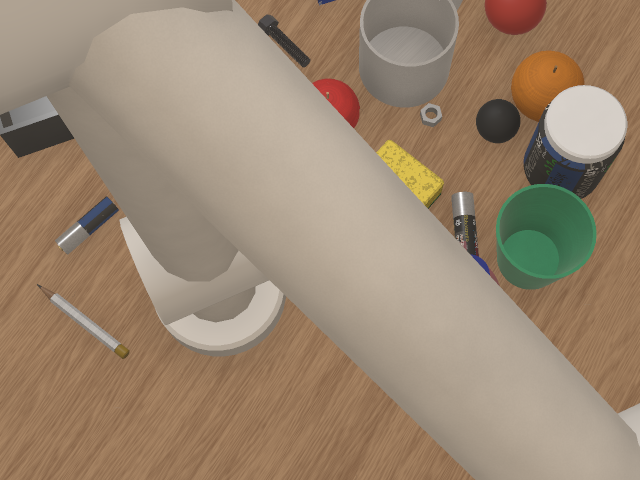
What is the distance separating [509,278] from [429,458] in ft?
0.592

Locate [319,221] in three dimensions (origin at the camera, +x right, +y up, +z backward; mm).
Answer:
(0, 7, -402)

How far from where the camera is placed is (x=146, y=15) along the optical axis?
1.211 ft

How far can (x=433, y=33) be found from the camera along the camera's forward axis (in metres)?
1.028

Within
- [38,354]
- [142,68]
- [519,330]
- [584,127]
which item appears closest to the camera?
[142,68]

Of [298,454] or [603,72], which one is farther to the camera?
[603,72]

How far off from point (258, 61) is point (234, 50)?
0.011 m

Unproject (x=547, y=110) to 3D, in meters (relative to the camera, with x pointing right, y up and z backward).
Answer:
(0.204, 0.116, -0.910)

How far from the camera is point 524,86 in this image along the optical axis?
0.962 metres

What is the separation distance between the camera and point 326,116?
1.336 ft

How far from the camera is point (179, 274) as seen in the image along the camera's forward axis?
764 millimetres

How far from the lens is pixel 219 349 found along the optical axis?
0.913m

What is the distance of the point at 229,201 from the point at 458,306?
10.7cm

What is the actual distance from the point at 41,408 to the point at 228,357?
17.7 cm

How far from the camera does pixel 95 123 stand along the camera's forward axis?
464mm

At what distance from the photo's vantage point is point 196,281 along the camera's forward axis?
782 millimetres

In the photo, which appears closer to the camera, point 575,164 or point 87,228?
point 575,164
